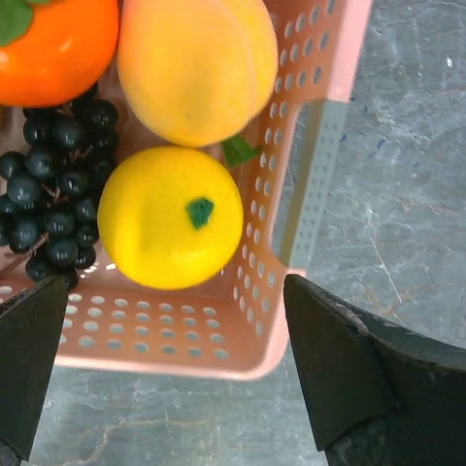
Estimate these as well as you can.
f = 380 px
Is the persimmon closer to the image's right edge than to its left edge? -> No.
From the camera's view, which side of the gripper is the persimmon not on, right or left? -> Right.
